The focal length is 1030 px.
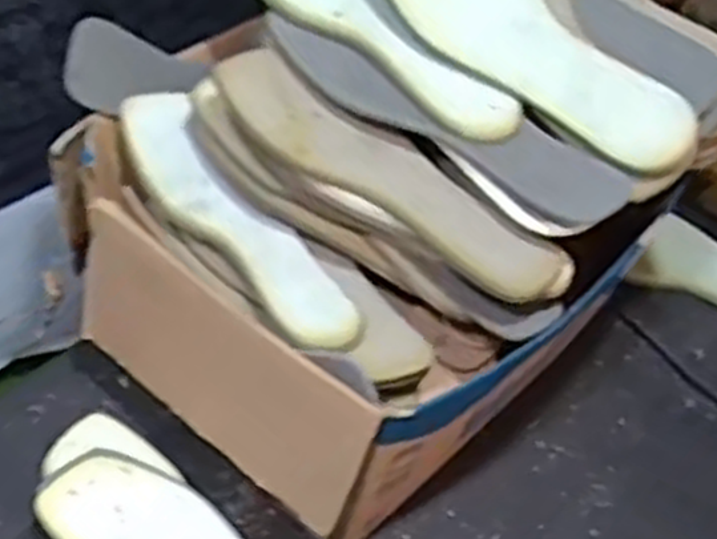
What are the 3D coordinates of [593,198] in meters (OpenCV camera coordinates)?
(0.136, -0.039, 0.649)

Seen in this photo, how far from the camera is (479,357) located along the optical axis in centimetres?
71.3

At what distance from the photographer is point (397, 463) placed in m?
0.620

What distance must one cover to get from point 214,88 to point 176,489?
10.40 inches

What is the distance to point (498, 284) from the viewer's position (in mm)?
647

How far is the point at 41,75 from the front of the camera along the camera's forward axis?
84.2cm

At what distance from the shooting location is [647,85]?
0.672m

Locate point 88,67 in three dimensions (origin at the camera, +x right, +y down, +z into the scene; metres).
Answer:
(-0.186, -0.138, 0.712)

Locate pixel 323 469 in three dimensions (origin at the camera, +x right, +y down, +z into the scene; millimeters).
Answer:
(-21, 120, 613)

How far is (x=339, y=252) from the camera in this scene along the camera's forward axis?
70.5 centimetres

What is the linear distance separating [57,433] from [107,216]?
17.9 centimetres

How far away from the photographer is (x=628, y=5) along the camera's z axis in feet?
2.349

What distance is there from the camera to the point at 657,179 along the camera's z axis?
0.672 meters

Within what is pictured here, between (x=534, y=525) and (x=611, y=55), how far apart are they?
0.318 metres

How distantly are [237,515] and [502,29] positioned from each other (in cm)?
37.9

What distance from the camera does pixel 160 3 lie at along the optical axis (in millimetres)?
911
